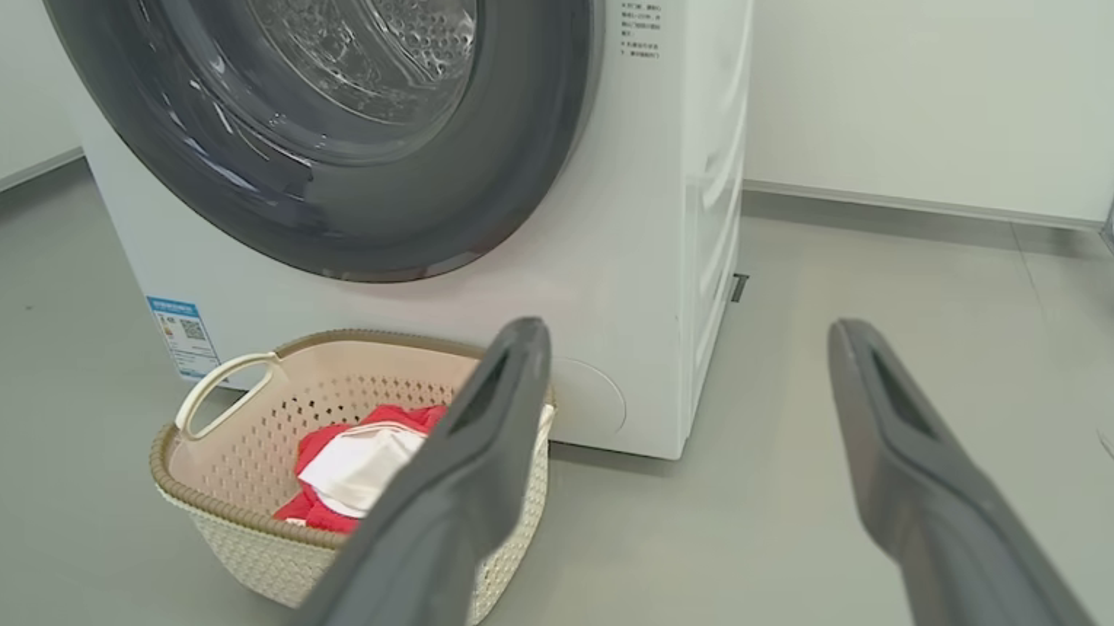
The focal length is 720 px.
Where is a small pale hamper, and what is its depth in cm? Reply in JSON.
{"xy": [347, 371], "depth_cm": 67.7}
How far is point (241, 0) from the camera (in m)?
0.571
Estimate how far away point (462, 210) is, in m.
0.543
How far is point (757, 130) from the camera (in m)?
1.112
